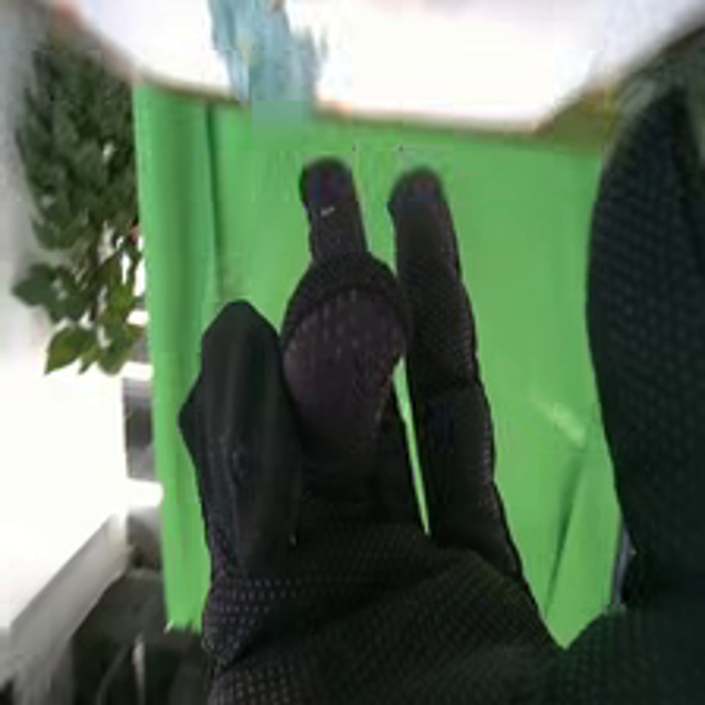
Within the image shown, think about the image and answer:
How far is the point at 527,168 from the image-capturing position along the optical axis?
43.10 inches

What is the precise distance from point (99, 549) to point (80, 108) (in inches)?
78.12

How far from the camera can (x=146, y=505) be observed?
3.33 meters

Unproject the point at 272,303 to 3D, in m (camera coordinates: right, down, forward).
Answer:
(-0.286, -0.088, 1.217)

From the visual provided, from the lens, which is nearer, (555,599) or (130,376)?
(555,599)

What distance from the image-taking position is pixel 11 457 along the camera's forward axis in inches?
87.72

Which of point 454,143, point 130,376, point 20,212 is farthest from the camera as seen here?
point 130,376

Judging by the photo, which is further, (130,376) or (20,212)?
(130,376)

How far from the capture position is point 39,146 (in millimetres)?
2201

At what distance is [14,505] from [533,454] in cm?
300.6

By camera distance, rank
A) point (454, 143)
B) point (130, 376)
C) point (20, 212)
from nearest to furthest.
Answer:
point (454, 143), point (20, 212), point (130, 376)

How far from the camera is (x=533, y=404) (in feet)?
3.87

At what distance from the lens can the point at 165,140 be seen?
3.772 feet

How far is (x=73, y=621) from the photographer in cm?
275.2

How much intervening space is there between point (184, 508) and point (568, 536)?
4.481ft

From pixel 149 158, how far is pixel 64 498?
7.508 ft

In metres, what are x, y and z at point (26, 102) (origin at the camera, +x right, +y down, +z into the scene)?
(-2.058, -0.870, 2.209)

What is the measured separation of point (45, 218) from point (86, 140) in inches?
15.37

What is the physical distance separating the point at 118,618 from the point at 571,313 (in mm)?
3482

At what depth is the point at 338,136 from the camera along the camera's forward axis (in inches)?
44.42

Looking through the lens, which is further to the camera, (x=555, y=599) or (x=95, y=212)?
(x=95, y=212)

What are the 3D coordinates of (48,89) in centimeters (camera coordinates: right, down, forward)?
(-195.4, -93.1, 224.4)

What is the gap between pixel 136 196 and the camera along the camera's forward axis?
2.49 metres
